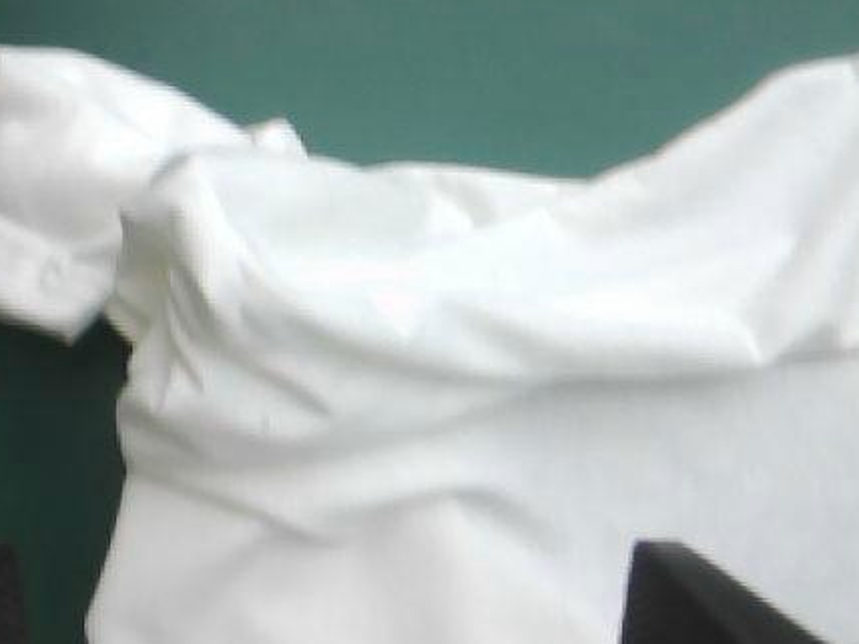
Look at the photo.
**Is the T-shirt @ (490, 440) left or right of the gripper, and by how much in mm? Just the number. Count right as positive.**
54

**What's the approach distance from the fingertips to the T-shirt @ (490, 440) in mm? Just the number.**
185

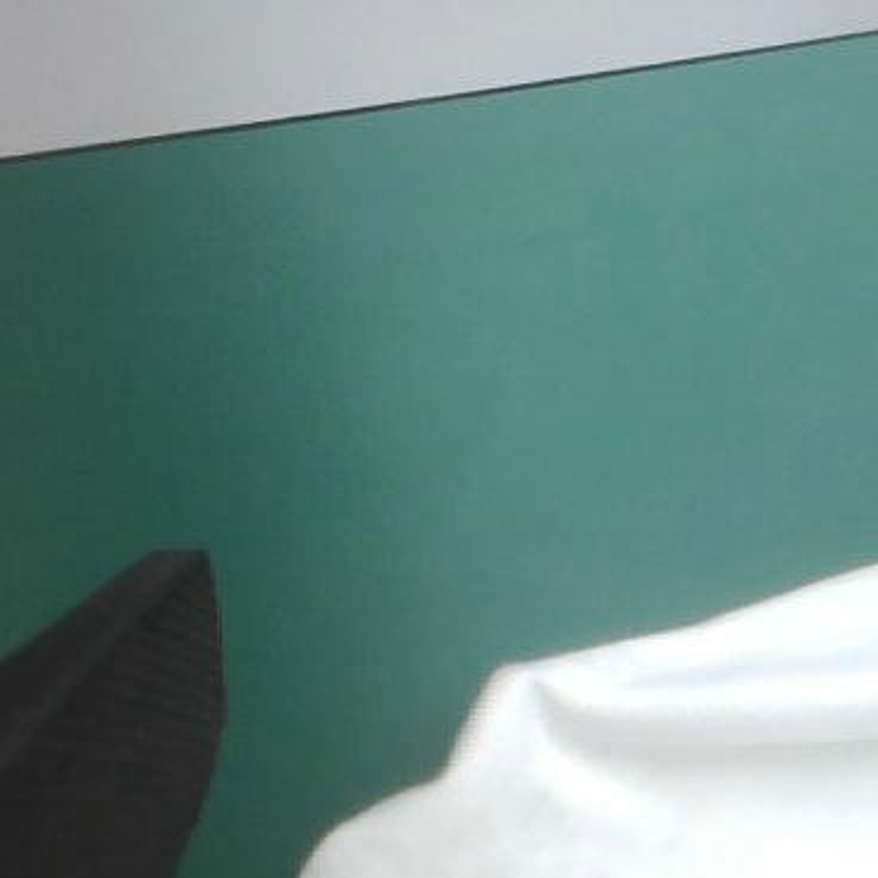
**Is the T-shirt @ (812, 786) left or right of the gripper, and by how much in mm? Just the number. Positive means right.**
50

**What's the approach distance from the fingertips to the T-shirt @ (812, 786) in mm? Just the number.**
91

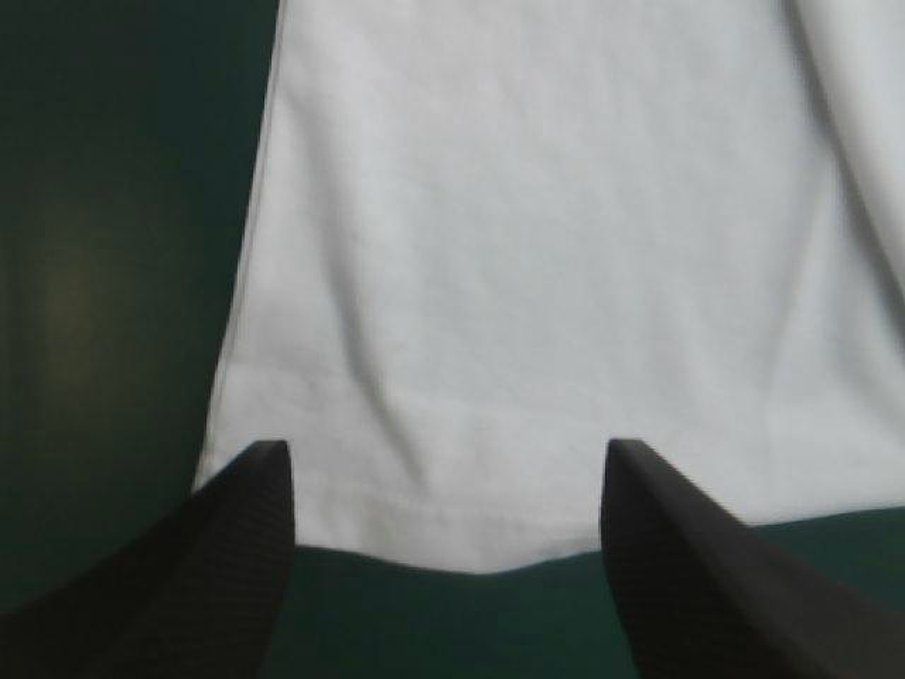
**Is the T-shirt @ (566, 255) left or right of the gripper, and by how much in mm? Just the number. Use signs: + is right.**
35

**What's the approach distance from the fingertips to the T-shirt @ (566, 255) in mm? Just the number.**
98

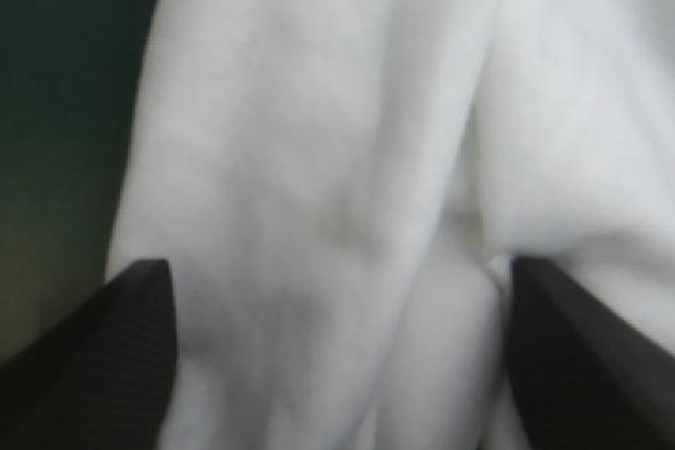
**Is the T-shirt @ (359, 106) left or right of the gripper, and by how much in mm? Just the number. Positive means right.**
2

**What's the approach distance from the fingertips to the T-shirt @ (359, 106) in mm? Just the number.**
6

